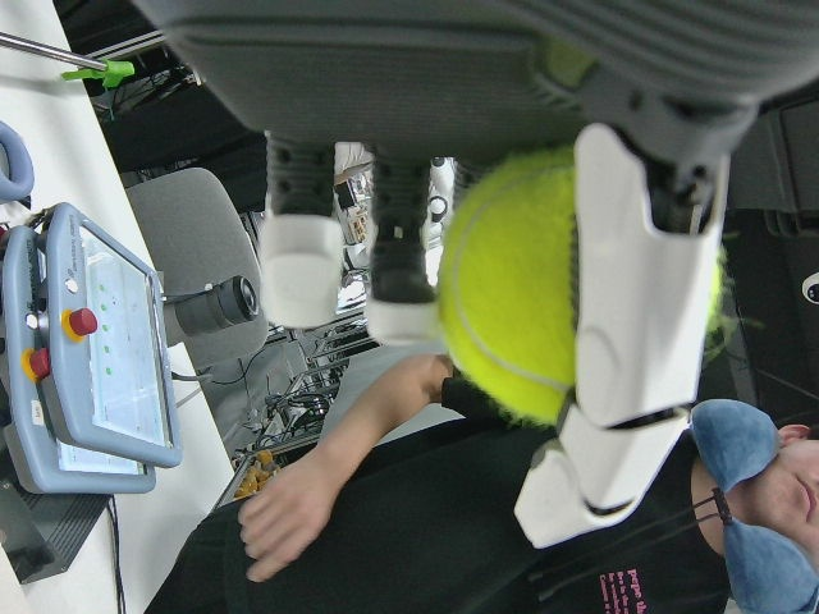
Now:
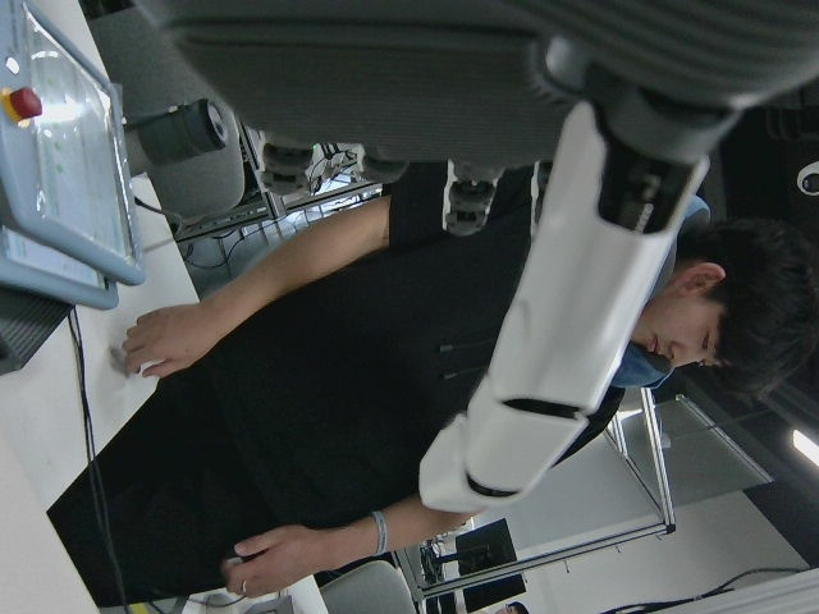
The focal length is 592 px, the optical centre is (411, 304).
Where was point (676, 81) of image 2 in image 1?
on the gripper
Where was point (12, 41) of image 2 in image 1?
[72, 262]
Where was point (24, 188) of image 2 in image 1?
[79, 401]
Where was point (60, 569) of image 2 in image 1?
out of view
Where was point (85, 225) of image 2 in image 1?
[129, 421]
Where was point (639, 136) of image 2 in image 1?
on the gripper
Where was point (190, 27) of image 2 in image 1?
on the gripper
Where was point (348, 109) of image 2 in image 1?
on the gripper
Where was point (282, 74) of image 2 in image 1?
on the gripper
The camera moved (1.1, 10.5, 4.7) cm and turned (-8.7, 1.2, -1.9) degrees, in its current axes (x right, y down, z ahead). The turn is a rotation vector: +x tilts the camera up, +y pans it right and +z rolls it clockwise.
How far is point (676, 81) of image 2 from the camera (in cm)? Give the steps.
In image 1: it moves with the camera, so can't triangulate
Depth by eye ≈ 6.8 cm
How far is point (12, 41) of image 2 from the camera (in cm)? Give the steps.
In image 1: (72, 262)
Lens distortion: small
Without the rotation = (72, 262) rotated by (8.7, -1.2, 1.9) degrees = (50, 157)
Disparity in y = 157 - 41 = 116 px
Pixels from centre = 157 - 304 = -147 px
Depth = (focal length · move down - pixels from centre · move ahead) / disparity = (592 · 10.5 - (-147) · 4.7) / 116 = (6216 - (-690.9)) / 116 = 6906.9 / 116 = 59.5 cm
